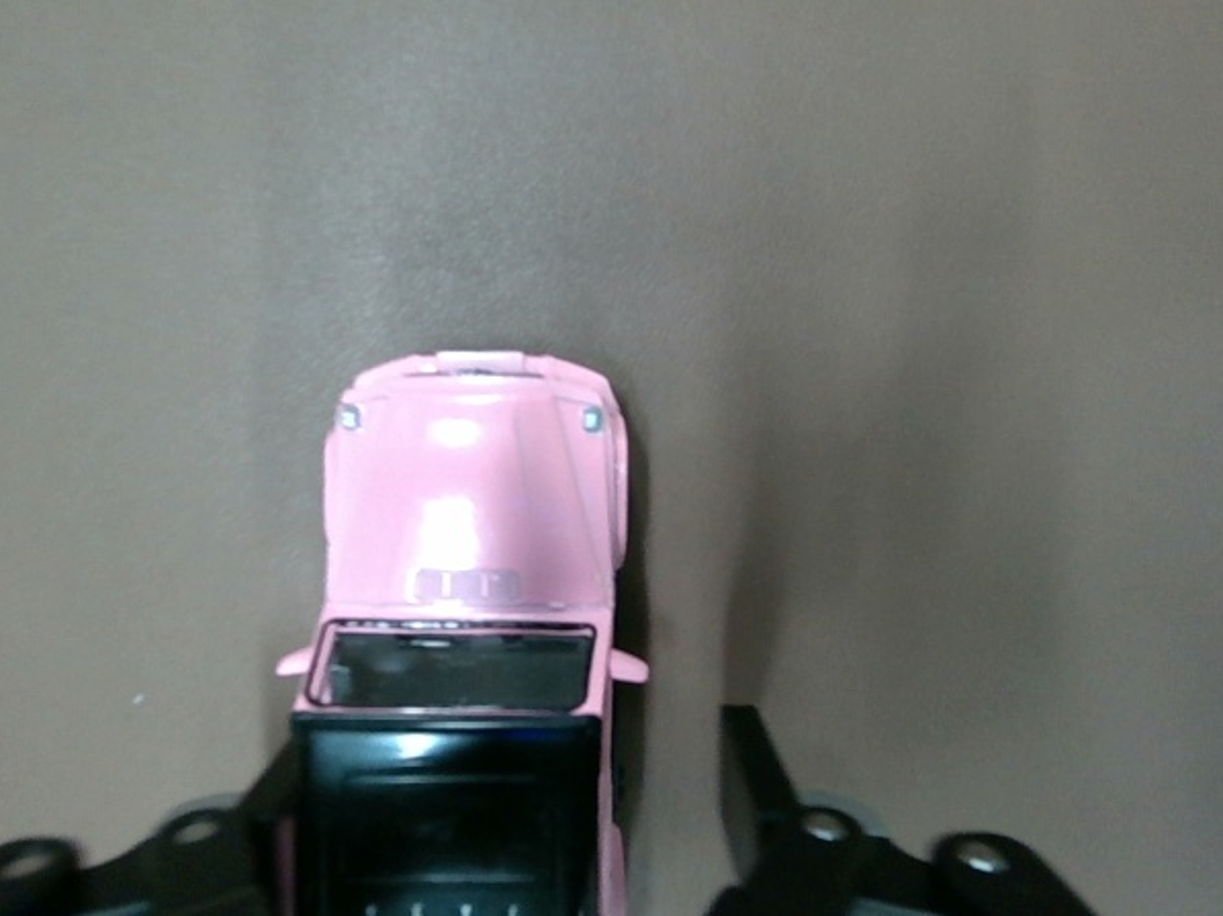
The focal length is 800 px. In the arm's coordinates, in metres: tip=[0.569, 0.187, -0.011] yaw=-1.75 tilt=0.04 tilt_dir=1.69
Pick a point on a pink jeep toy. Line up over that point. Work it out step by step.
Pink jeep toy: at (459, 669)
Spot straight below the gripper: (535, 733)
Offset right in the image ≈ -0.007 m
Offset up in the image ≈ 0.031 m
Image right, in the arm's axes = (cos(yaw), sin(yaw)) = (cos(-1.75), sin(-1.75)) = (-0.178, -0.984)
Image up, in the arm's axes = (-sin(yaw), cos(yaw)) = (0.984, -0.178)
Move = offset right × image right + offset up × image up = -0.007 × (-0.178, -0.984) + 0.031 × (0.984, -0.178) = (0.032, 0.001) m
Goal = tip + move = (0.569, 0.187) + (0.032, 0.001) = (0.601, 0.188) m
Length of the move = √(0.032² + 0.001²) = 0.032 m
Lined up before moving (within 0.02 m)? 0.032 ≥ 0.02, so no
